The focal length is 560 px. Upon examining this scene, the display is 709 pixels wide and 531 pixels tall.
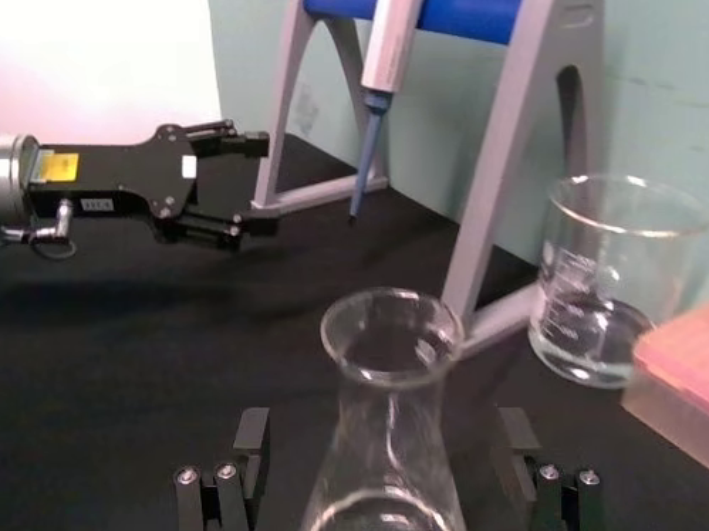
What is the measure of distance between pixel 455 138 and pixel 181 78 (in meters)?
0.680

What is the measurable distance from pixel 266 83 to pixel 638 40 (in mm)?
633

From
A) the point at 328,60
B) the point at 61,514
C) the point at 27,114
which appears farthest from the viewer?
the point at 27,114

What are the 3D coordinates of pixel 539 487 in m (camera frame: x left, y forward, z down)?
(-0.045, 0.137, 0.054)

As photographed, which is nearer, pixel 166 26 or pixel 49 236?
pixel 49 236

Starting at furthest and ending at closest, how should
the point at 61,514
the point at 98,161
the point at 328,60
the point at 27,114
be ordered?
1. the point at 27,114
2. the point at 328,60
3. the point at 98,161
4. the point at 61,514

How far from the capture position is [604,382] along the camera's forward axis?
1.198 ft

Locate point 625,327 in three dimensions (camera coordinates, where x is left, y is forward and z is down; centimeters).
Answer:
(-16.8, 34.5, 3.8)

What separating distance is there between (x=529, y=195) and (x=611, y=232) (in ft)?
0.602

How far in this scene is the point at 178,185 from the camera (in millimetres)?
349

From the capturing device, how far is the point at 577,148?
38.3 cm

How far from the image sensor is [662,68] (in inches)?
14.39

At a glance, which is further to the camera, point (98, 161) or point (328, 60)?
point (328, 60)

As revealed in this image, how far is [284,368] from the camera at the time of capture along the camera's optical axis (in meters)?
0.385

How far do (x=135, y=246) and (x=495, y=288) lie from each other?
1.100ft

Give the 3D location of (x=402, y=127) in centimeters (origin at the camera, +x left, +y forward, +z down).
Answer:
(-5.4, 62.4, -15.6)

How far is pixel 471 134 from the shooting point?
538mm

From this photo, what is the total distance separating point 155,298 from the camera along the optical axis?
45.7 cm

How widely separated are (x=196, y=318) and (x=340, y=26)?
324 millimetres

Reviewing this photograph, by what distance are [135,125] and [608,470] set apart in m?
0.985

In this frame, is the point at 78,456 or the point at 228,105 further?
the point at 228,105

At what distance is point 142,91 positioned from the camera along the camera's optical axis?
1016 mm

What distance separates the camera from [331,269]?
500mm
